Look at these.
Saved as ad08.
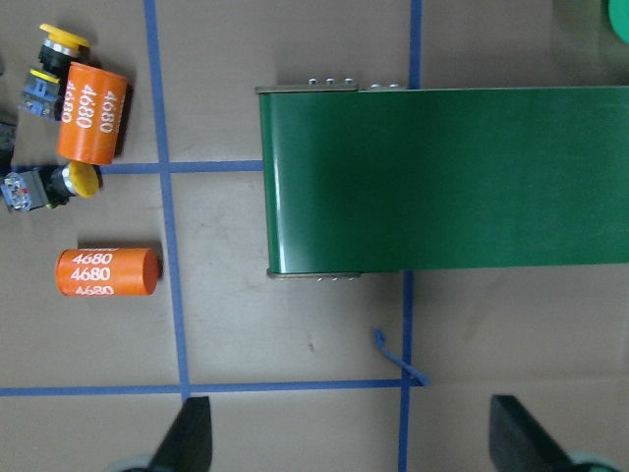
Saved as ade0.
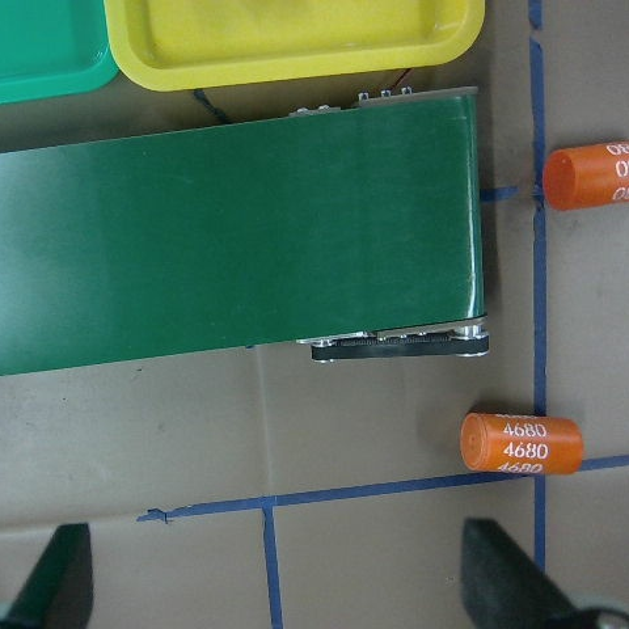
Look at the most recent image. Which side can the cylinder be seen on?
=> right
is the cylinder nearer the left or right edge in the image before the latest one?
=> left
